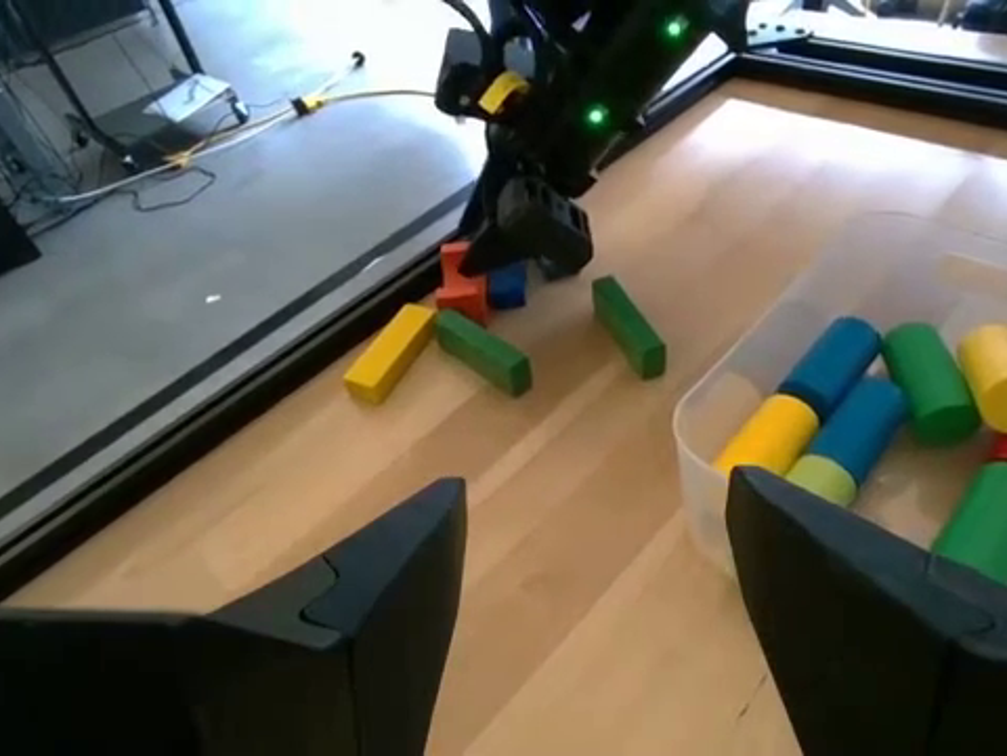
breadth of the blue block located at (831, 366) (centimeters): 2.9
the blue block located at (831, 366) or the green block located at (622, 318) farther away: green block
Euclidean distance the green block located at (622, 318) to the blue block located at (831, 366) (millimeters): 122
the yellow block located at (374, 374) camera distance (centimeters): 41.9
